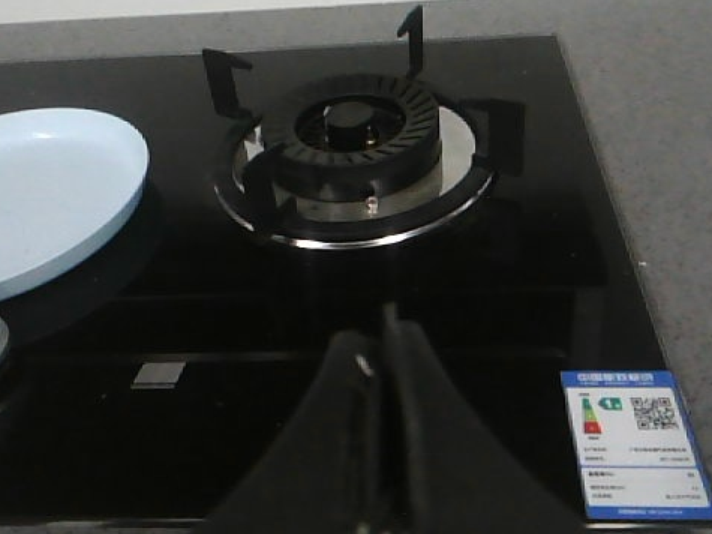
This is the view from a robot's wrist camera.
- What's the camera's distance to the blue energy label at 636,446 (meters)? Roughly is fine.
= 0.29
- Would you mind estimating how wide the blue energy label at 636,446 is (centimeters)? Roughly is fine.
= 5
